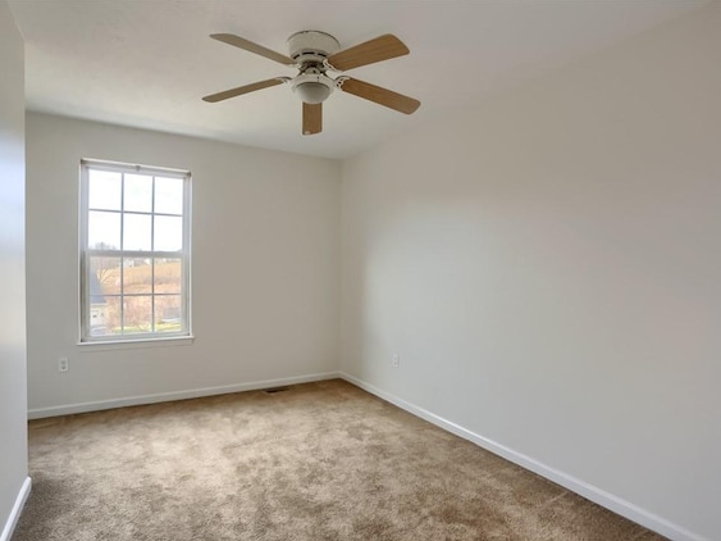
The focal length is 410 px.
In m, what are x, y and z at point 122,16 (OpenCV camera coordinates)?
(-1.16, -1.23, 1.94)

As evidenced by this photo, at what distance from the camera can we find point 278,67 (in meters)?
2.46

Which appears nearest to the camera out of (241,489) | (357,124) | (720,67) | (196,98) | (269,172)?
(720,67)

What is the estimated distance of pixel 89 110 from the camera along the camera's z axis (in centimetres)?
318

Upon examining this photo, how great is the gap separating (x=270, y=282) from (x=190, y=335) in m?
0.95

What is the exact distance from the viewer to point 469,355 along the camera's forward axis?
3090mm

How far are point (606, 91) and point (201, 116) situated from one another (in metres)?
2.83

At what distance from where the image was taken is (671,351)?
2.01m

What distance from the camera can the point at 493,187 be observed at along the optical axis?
291cm

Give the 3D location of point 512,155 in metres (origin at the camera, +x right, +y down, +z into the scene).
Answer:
(1.02, -0.77, 2.77)

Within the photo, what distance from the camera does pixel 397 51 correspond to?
5.86ft

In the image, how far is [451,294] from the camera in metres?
3.24

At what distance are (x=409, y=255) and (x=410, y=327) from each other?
645 mm

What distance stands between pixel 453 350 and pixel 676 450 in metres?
1.48

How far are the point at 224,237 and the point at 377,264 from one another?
5.12 ft

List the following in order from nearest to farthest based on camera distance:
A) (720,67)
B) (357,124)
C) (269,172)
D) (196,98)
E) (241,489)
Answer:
(720,67) → (241,489) → (196,98) → (357,124) → (269,172)

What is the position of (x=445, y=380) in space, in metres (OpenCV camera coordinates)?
(0.68, 0.88, 3.31)

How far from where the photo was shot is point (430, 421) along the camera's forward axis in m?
3.41

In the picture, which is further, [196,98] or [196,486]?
[196,98]

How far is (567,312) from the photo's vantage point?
245cm

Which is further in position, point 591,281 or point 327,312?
point 327,312

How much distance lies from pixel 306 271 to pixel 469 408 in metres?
2.28
